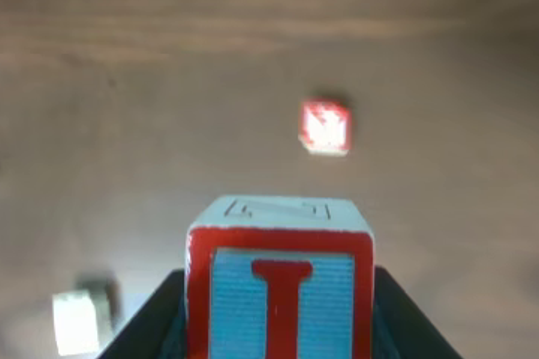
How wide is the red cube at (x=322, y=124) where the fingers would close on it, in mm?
My estimate is 37 mm.

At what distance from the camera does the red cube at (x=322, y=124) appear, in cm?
About 36.2 cm.

